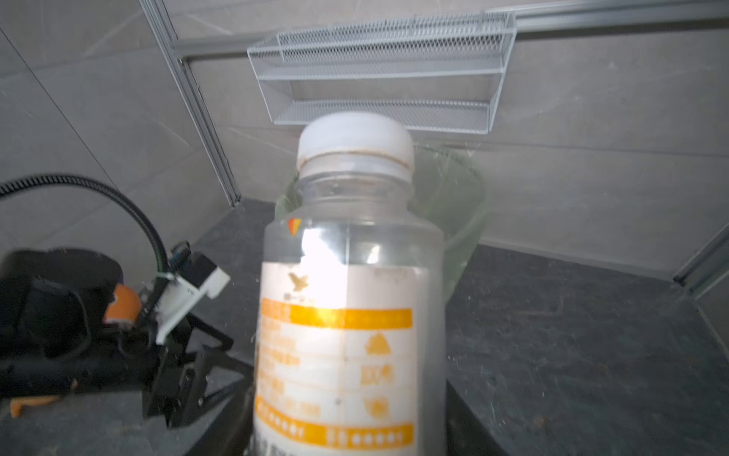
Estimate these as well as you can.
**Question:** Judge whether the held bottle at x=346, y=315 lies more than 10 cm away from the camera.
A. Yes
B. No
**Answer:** B

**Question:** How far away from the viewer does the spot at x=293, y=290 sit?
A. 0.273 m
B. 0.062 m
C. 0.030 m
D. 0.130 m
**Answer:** B

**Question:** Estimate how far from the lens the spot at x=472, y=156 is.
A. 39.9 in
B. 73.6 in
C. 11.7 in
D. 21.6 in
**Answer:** D

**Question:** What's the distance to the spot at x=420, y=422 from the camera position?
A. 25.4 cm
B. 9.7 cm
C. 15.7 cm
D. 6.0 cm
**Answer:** D

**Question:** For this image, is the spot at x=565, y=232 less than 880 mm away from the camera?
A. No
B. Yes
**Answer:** B

